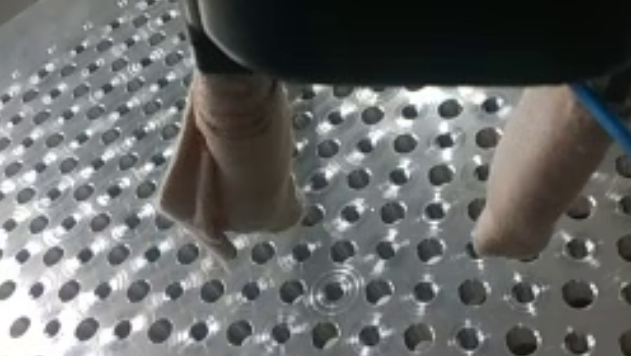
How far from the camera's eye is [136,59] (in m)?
0.35

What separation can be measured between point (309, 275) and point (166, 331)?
0.05m

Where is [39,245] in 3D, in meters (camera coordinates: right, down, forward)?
(-0.102, 0.025, 0.293)

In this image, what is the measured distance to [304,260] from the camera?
0.801 feet

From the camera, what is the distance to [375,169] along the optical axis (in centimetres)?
25.6

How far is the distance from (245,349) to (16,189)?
0.14 metres

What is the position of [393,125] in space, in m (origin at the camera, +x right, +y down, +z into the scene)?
(0.027, -0.018, 0.266)

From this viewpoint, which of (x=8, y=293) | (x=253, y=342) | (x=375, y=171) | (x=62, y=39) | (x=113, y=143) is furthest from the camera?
(x=62, y=39)

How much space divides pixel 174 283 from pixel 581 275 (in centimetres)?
13.0

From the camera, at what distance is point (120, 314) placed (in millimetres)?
259

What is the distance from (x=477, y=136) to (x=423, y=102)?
2.6 cm

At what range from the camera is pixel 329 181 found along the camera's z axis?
0.861ft

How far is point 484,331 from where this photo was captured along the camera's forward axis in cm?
20.8

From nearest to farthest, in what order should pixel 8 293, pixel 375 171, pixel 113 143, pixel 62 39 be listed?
pixel 375 171
pixel 8 293
pixel 113 143
pixel 62 39

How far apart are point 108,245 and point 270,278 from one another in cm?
7.0

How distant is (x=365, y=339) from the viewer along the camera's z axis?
8.70 inches

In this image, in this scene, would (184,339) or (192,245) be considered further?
(192,245)

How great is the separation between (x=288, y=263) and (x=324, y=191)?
2.8 centimetres

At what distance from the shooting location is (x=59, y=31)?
384mm

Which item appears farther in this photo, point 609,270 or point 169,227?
point 169,227

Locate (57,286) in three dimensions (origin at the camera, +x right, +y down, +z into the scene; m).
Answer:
(-0.090, 0.038, 0.278)

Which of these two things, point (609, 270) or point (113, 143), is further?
point (113, 143)

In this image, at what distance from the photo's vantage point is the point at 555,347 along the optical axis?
0.20 meters
